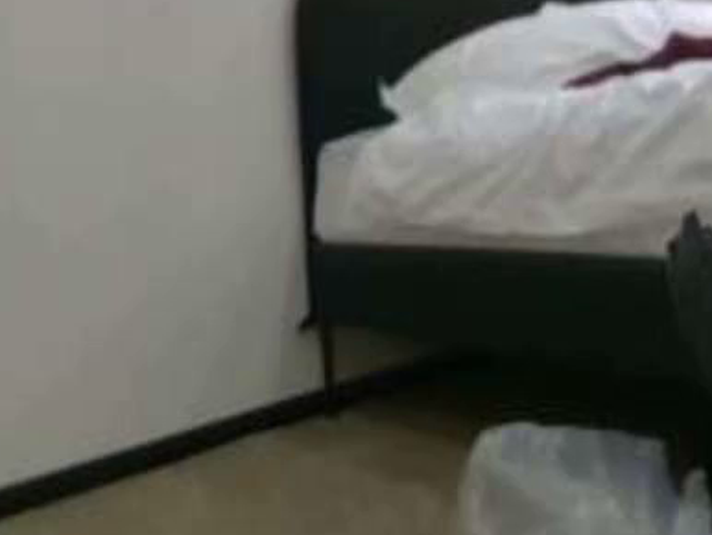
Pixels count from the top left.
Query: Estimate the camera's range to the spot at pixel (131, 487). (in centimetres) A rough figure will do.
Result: Depth: 178 centimetres.
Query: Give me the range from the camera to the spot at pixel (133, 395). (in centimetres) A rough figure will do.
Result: 183 centimetres or so.
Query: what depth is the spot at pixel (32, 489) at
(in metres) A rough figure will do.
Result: Roughly 1.69 metres from the viewpoint.
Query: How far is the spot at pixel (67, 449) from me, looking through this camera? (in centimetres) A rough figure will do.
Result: The spot at pixel (67, 449) sits about 174 centimetres away.
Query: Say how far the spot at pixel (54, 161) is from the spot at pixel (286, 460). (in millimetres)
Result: approx 665 millimetres
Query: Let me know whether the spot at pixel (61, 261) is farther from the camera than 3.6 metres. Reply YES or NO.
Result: NO.
